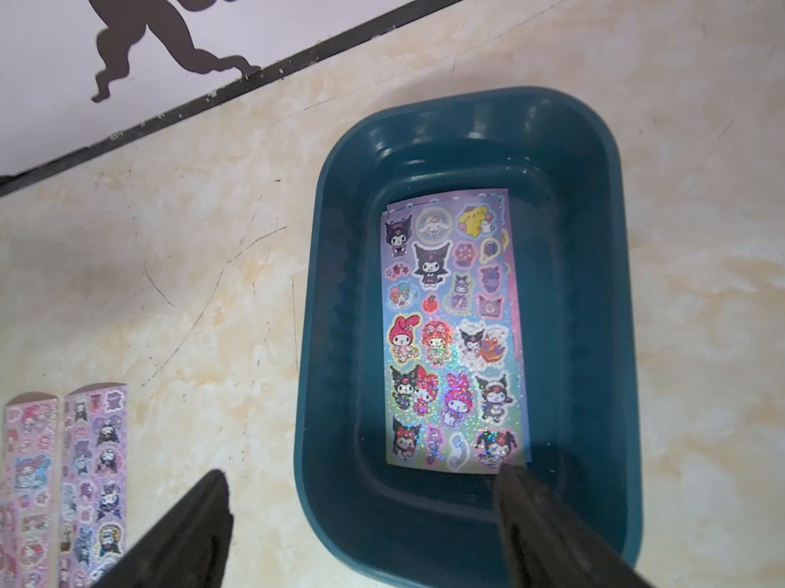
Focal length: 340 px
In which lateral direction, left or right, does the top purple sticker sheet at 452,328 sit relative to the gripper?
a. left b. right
b. right
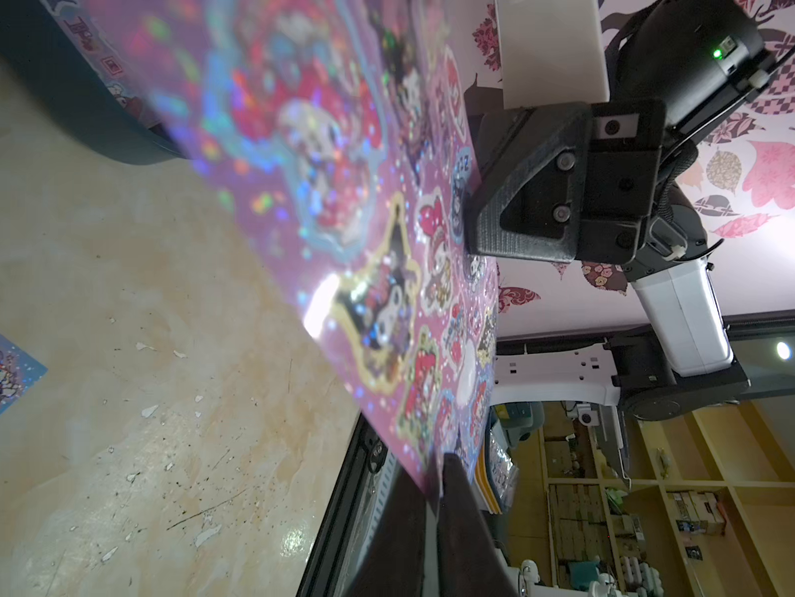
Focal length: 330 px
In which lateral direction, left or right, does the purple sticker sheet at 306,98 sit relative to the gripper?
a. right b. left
b. left
